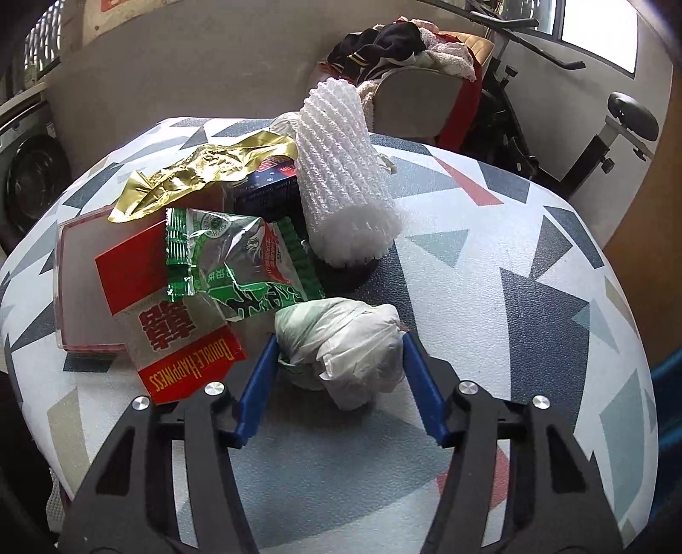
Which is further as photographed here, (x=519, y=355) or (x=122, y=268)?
(x=519, y=355)

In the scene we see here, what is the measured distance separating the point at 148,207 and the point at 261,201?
8.9 cm

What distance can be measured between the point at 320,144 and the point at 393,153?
0.238 metres

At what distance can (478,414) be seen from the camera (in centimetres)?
6.1

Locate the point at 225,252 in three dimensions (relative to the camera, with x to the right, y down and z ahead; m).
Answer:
(-0.053, -0.009, 0.111)

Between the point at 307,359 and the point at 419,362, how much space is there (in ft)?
0.155

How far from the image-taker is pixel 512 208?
26.9 centimetres

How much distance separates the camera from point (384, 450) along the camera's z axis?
0.107m

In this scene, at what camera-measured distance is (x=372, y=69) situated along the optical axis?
2.065 ft

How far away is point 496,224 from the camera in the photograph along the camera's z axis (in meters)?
0.240

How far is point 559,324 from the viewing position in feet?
0.516

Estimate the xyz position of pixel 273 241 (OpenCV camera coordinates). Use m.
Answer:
(-0.037, -0.018, 0.141)

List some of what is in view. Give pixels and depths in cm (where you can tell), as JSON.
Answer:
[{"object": "crumpled gold foil wrapper", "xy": [200, 175], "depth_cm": 12.8}, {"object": "counter", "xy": [533, 264], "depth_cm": 20.3}, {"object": "crumpled white plastic wad", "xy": [341, 341], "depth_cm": 10.4}, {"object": "dark blue box", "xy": [269, 183], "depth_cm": 18.5}, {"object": "white foam net sleeve", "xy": [341, 179]}, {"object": "red carton", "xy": [171, 324], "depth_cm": 10.2}]

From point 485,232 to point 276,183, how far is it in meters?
0.197

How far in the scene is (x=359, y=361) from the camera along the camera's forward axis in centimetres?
10.2

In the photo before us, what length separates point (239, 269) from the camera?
0.113m

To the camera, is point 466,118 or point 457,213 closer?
point 457,213

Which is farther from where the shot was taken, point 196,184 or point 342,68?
point 342,68
